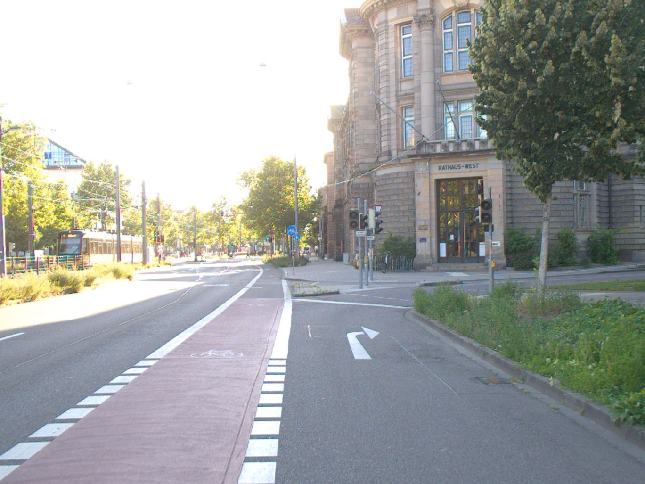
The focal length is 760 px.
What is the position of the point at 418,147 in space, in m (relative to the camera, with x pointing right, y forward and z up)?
(6.00, 47.34, 5.63)

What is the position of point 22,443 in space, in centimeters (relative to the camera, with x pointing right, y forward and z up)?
(-248, 646, -159)

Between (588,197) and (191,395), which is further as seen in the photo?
(588,197)

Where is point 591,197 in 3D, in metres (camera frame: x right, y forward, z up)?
(17.34, 48.08, 2.75)

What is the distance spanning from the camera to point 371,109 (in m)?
57.3

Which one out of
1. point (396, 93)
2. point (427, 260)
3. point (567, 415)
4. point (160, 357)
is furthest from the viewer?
point (396, 93)

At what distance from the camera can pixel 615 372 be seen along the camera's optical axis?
7.60 m

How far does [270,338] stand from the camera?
14181 mm

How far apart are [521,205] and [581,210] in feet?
14.4

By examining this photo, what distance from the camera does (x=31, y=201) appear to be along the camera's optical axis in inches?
2660

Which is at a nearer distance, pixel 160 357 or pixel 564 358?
pixel 564 358

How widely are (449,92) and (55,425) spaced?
4410 centimetres

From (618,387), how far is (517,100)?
8.89 meters

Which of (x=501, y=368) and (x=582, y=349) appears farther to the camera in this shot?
(x=501, y=368)

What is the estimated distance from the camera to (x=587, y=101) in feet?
49.1

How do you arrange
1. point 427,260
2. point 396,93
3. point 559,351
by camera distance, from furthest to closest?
1. point 396,93
2. point 427,260
3. point 559,351

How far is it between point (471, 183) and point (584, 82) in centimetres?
4125

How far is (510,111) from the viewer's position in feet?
50.7

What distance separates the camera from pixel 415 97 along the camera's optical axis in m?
49.4

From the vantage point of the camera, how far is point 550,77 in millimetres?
14846

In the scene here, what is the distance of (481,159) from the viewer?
45682mm

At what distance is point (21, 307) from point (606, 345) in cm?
1848

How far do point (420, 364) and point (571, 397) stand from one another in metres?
3.40
